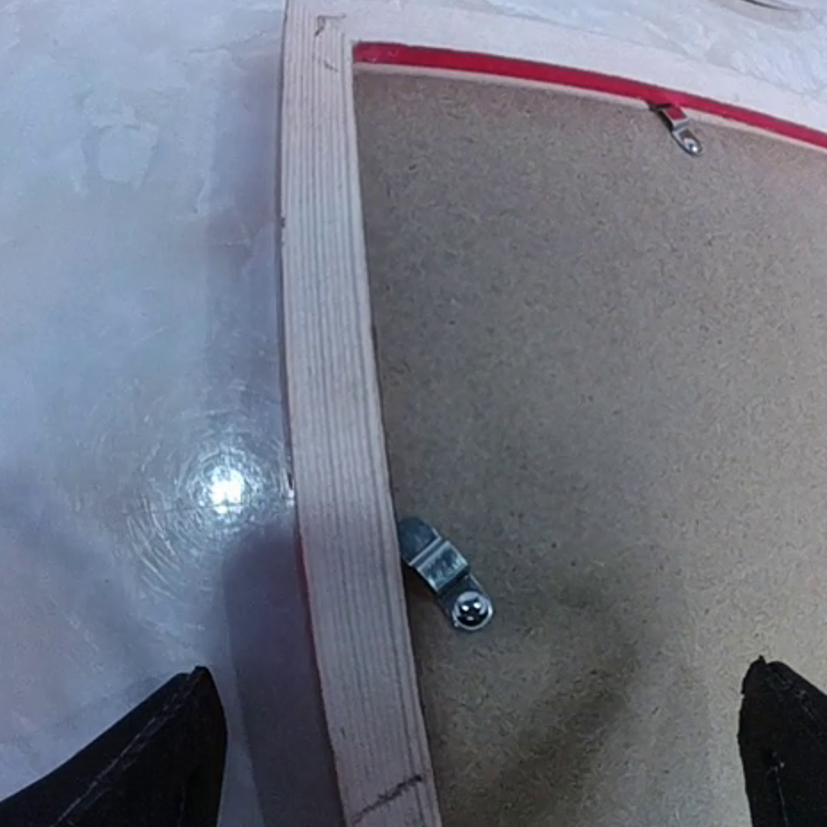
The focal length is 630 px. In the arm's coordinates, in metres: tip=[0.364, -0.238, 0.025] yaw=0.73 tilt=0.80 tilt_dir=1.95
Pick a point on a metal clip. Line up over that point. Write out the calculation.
Metal clip: at (430, 555)
Where the gripper would land: (460, 702)
Offset right in the image ≈ -0.006 m
Offset up in the image ≈ 0.027 m
Image right, in the arm's axes = (cos(yaw), sin(yaw)) = (cos(0.73), sin(0.73)) = (0.745, 0.667)
Image up, in the arm's axes = (-sin(yaw), cos(yaw)) = (-0.667, 0.745)
Move = offset right · image right + offset up · image up = -0.006 · (0.745, 0.667) + 0.027 · (-0.667, 0.745) = (-0.022, 0.016) m
Target = tip + move = (0.364, -0.238) + (-0.022, 0.016) = (0.342, -0.222) m
Length of the move = √((-0.022)² + 0.016²) = 0.027 m
Already lined up (within 0.02 m)? 0.027 ≥ 0.02, so no
